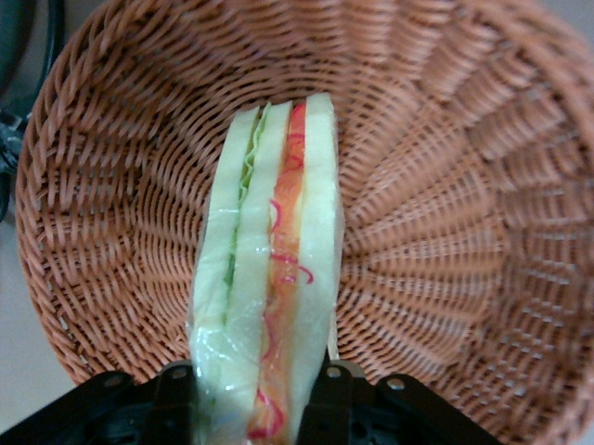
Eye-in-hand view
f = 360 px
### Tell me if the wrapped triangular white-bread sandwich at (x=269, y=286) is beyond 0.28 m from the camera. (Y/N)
N

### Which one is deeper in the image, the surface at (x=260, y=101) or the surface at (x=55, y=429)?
the surface at (x=260, y=101)

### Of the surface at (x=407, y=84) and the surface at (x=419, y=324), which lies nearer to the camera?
the surface at (x=407, y=84)

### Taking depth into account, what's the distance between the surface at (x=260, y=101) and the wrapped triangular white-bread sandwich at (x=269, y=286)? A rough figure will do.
0.11 m

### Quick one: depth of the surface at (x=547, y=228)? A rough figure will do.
0.16 m

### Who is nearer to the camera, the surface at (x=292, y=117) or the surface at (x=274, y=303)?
the surface at (x=274, y=303)

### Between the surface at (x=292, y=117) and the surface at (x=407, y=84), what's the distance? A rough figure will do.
0.06 m

